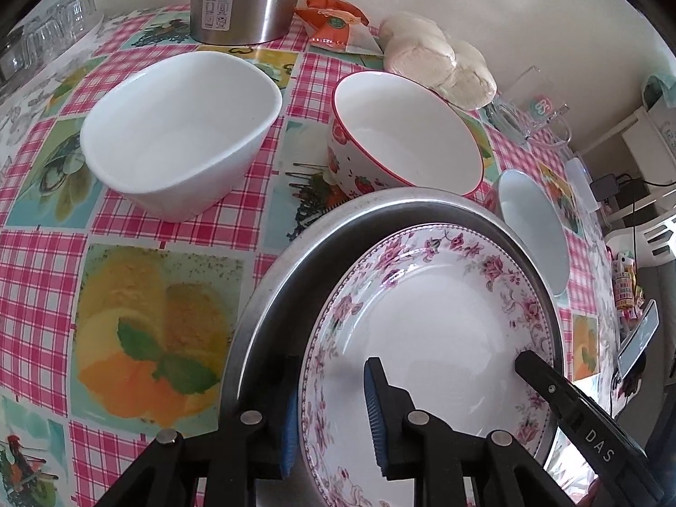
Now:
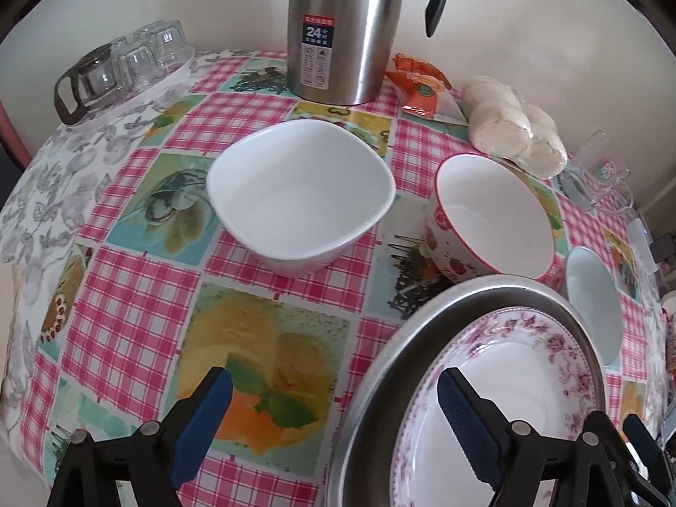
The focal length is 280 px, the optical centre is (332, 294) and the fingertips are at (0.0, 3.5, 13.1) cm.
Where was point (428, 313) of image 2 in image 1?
[321, 231]
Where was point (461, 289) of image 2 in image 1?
[363, 203]
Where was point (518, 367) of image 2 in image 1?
[450, 299]
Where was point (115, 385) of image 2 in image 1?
[26, 378]
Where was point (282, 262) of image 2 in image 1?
[156, 200]
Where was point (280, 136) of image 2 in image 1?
[163, 72]
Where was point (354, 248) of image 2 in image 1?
[246, 181]
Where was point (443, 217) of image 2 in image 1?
[341, 130]
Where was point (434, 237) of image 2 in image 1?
[336, 157]
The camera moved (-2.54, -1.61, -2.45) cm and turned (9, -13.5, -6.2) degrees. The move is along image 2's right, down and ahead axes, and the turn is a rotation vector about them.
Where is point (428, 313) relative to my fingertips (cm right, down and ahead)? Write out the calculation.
In image 1: (321, 231)
Lens distortion: too large to triangulate
Depth ~ 13.6 cm
Right of the camera ~ 4.9 cm
Down from the camera ~ 0.9 cm
From the fingertips = (right, down, depth) - fingertips = (4.9, 0.9, 13.6) - (0.0, 3.5, 13.1) = (4.9, -2.6, 0.5) cm
Would the fingertips close on that exact spot? no
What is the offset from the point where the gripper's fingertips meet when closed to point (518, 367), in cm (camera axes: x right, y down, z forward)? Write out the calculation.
In image 1: (450, 299)
Lens distortion: too large to triangulate
Depth ~ 16.2 cm
Right of the camera ~ 13.1 cm
Down from the camera ~ 5.2 cm
From the fingertips = (right, down, depth) - fingertips = (13.1, 5.2, 16.2) - (0.0, 3.5, 13.1) = (13.1, 1.7, 3.1) cm
Would the fingertips close on that exact spot? no
